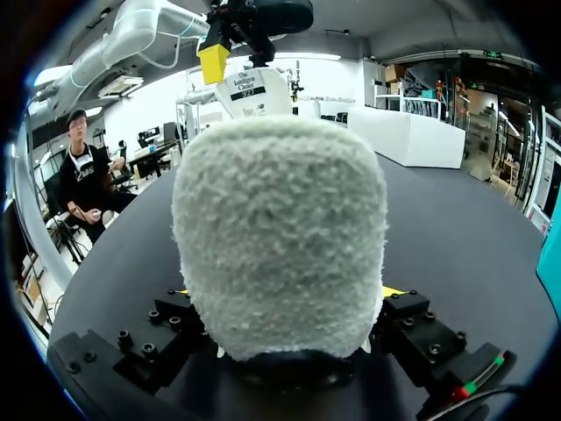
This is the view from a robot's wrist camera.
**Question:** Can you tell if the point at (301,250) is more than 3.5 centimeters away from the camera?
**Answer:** yes

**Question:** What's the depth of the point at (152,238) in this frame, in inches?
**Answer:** 7.7 inches

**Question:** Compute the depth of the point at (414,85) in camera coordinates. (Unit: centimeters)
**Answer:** 228.9 centimeters

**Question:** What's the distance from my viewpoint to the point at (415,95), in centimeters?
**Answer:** 240.5 centimeters

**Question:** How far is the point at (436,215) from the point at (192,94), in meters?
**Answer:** 1.972 meters

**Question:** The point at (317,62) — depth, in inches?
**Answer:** 129.5 inches

